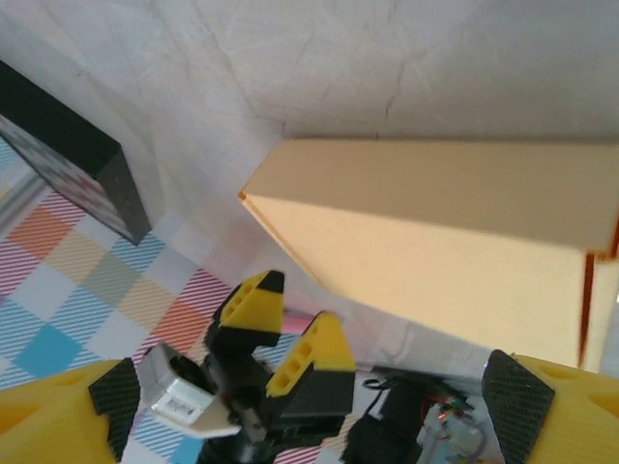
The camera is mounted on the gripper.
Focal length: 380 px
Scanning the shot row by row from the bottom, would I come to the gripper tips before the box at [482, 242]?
Yes.
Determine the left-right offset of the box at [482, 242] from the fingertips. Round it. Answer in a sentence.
The left-right offset of the box at [482, 242] with respect to the end effector is 5 centimeters right.
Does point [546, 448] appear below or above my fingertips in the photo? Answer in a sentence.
In the photo, point [546, 448] is below the fingertips.
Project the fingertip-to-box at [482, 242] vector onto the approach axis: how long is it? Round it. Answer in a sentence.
The forward offset of the box at [482, 242] from the gripper's fingertips along the gripper's pointing direction is 4 centimeters.
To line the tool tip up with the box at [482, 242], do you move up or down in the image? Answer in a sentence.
In the camera picture, the vertical way to aim at the box at [482, 242] is up.
